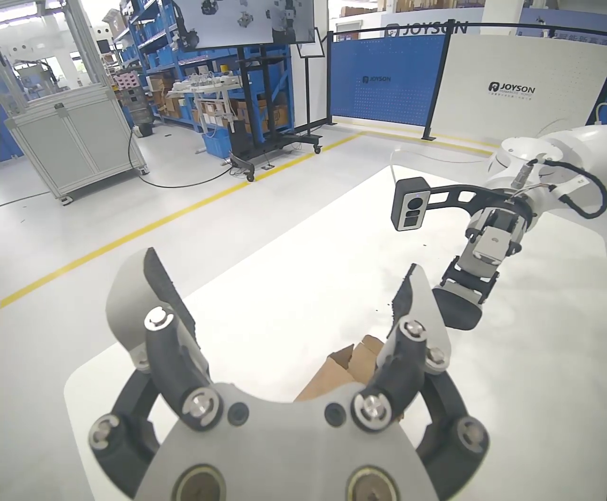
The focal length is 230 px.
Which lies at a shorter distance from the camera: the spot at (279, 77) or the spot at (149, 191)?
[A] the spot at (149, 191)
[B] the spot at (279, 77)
[A] the spot at (149, 191)
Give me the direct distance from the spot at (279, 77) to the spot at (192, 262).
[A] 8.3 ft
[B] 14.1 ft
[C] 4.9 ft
[A] 8.3 ft
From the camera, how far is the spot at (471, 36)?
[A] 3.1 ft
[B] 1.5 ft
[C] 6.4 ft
[C] 6.4 ft
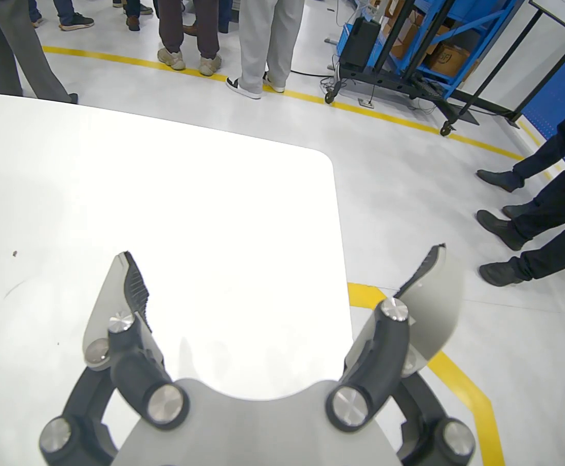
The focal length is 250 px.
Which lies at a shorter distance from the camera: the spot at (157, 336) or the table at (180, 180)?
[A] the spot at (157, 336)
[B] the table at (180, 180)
[A] the spot at (157, 336)
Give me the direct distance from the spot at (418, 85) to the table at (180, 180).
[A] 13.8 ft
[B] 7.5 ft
[B] 7.5 ft
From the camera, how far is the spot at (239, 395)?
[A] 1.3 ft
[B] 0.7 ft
[B] 0.7 ft
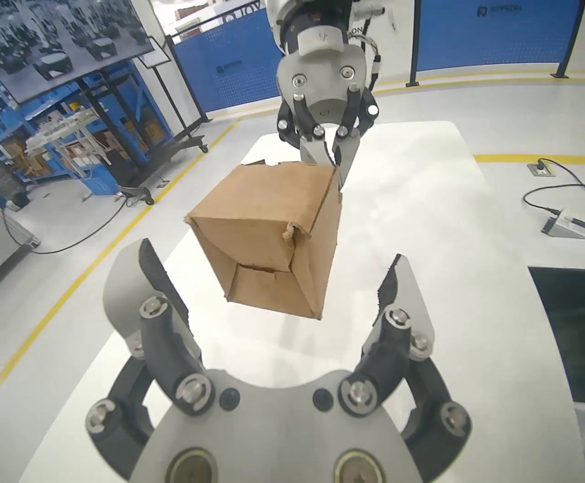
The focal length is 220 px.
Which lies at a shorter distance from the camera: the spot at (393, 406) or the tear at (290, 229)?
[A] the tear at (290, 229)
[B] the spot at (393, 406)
[A] the tear at (290, 229)
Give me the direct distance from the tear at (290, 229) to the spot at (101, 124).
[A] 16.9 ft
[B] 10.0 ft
[B] 10.0 ft
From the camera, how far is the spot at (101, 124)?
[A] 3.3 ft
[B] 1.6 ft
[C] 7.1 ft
[C] 7.1 ft
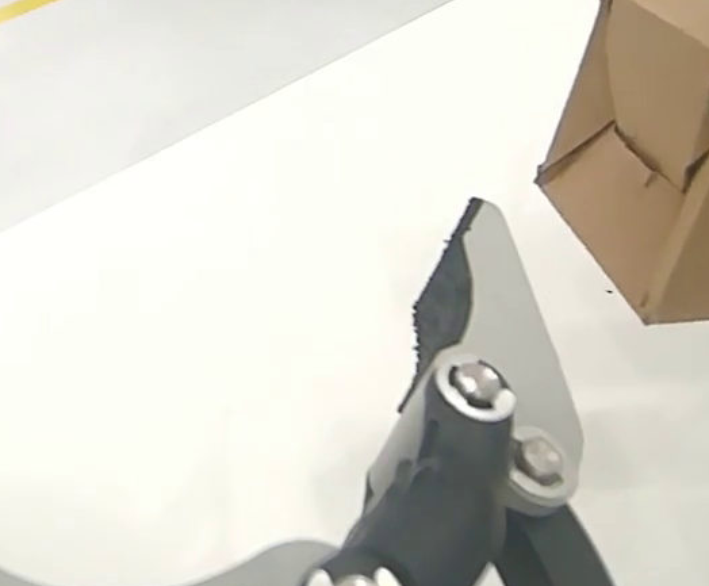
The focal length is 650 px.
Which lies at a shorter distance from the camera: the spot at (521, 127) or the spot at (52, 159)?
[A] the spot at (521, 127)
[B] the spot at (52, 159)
[A] the spot at (521, 127)
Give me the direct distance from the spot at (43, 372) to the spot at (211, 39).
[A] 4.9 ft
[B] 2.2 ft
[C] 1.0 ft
[A] 4.9 ft
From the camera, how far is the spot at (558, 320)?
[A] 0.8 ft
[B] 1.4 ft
[B] 1.4 ft
